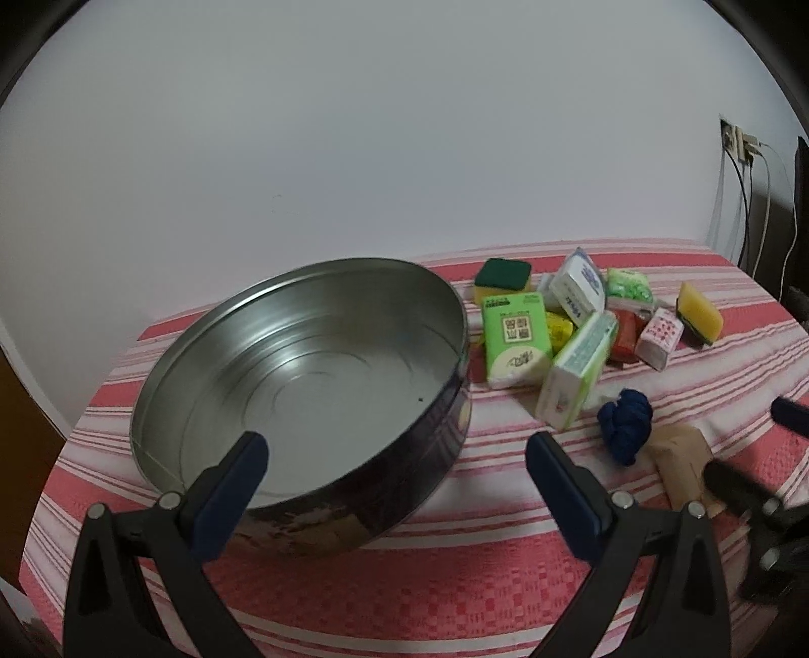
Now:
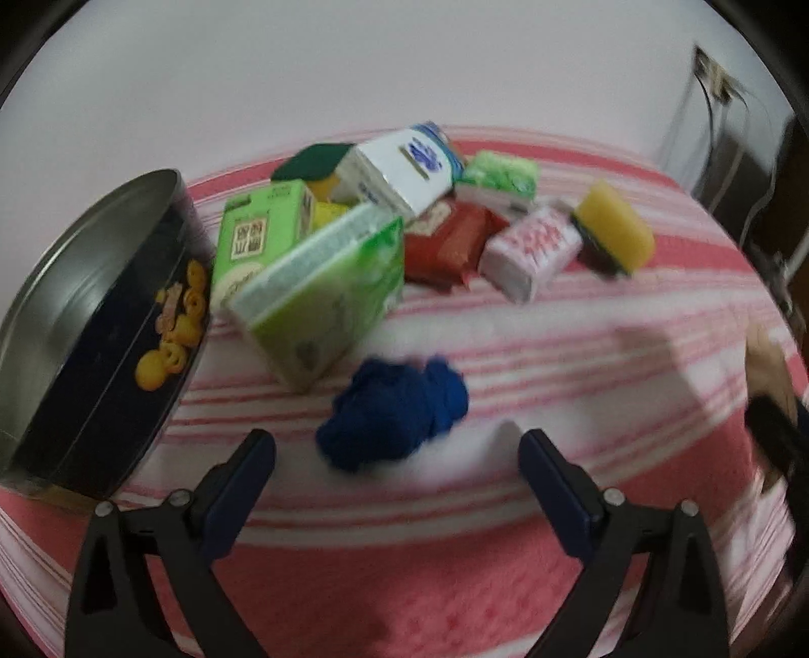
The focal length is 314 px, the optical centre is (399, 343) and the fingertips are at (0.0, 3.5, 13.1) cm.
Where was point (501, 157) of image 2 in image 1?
[625, 273]
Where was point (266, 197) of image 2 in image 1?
[522, 301]
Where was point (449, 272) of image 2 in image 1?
[626, 354]
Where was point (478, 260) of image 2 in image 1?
[634, 346]
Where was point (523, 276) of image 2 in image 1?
[663, 353]
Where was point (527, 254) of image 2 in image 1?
[662, 339]
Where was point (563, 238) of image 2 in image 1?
[675, 327]
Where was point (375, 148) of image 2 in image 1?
[574, 273]
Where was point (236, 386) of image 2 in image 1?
[513, 431]
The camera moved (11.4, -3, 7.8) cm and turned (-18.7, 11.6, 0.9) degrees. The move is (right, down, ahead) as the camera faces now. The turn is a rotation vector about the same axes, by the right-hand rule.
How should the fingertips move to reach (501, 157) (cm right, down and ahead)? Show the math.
Match in image 1: (625, 273)
Lens distortion: too large to triangulate
Estimated depth ≈ 20.3 cm
Right of the camera ≈ 8.0 cm
Down from the camera ≈ -14.4 cm
Offset = (right, down, depth) − fingertips = (8.0, -14.4, 20.3) − (0.0, 3.5, 13.1) = (8.0, -17.9, 7.2) cm
Between the fingers? no
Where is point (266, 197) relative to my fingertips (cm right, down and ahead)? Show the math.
Match in image 1: (522, 301)
Lens distortion: too large to triangulate
Estimated depth ≈ 13.7 cm
Right of the camera ≈ -6.8 cm
Down from the camera ≈ -7.5 cm
Offset = (right, down, depth) − fingertips = (-6.8, -7.5, 13.7) − (0.0, 3.5, 13.1) = (-6.8, -11.0, 0.6) cm
Between the fingers? no
